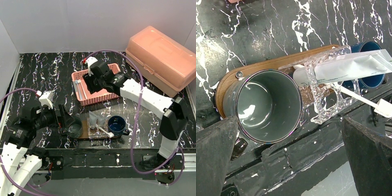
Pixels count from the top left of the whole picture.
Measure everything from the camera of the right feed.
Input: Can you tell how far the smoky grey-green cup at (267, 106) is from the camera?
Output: Close to 29.4 centimeters.
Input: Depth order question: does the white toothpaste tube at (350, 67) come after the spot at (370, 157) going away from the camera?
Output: yes
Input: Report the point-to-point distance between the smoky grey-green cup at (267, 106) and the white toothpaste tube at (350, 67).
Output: approx 14.8 centimeters
